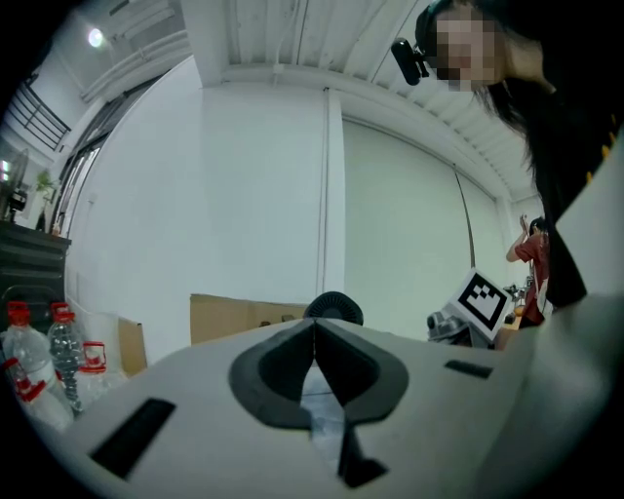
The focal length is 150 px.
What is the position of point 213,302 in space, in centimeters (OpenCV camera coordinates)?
(-43.1, 23.3, 54.2)

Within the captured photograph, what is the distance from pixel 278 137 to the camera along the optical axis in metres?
0.749

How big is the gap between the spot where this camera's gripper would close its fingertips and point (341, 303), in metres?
0.075

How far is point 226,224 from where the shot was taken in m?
0.622

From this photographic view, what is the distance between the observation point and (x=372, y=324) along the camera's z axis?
0.857 m

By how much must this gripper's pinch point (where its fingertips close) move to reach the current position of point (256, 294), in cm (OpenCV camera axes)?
(-25.1, 14.7, 48.8)

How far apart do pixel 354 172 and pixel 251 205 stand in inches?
30.43

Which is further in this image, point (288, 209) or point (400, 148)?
point (400, 148)

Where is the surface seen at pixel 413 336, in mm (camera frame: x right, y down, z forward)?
(788, 692, 920)

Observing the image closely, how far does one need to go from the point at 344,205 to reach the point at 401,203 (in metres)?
0.641

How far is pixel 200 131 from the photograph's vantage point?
66.0 cm

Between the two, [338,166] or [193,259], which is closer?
[193,259]

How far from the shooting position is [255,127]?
73.5cm

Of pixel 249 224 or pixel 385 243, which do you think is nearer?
pixel 249 224

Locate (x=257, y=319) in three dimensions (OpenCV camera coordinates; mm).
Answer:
(-228, 292, 553)

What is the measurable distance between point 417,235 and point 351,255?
634 mm

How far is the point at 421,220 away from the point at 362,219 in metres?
0.598

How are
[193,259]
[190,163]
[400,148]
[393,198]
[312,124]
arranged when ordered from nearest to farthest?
[193,259]
[190,163]
[312,124]
[393,198]
[400,148]

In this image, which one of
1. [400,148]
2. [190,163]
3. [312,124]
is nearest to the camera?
[190,163]

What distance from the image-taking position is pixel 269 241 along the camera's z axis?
2.129 ft

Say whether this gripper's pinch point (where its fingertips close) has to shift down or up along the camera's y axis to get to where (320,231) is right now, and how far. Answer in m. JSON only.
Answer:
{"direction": "up", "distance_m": 0.136}

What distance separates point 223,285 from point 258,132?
891mm

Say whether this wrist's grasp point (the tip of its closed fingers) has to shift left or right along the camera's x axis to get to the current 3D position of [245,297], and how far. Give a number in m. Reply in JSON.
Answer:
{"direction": "left", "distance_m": 0.301}

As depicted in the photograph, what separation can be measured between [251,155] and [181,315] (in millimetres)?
883

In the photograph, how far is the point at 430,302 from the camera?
984 mm

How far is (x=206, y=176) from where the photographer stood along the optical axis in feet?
2.077

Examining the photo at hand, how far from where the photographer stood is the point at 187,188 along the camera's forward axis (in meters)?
0.604
